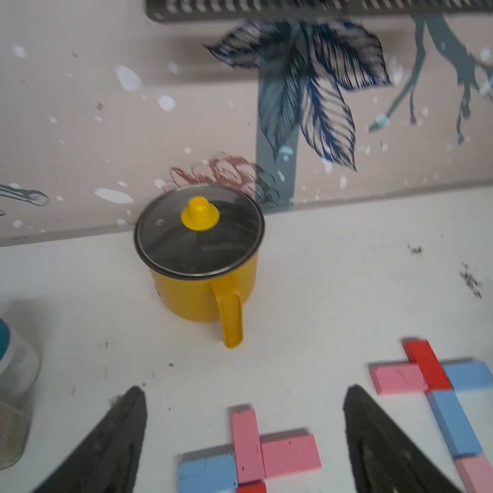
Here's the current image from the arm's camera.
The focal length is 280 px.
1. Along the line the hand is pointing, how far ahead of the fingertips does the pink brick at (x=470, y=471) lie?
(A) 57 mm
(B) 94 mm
(B)
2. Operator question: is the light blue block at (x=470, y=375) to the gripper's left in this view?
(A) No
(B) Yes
(A)
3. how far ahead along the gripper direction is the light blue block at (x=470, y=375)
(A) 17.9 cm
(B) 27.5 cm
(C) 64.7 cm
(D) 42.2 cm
(A)
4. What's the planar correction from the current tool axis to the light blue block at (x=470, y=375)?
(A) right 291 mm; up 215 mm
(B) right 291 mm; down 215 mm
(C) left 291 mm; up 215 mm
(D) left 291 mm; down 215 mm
(B)
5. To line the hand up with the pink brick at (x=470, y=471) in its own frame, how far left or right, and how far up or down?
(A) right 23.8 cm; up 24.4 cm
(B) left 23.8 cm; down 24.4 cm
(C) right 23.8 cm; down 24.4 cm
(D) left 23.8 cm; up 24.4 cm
(C)
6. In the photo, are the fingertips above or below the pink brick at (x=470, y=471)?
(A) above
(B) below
(A)
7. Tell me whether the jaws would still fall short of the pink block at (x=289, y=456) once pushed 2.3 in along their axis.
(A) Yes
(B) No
(A)
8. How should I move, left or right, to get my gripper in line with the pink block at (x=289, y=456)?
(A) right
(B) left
(A)
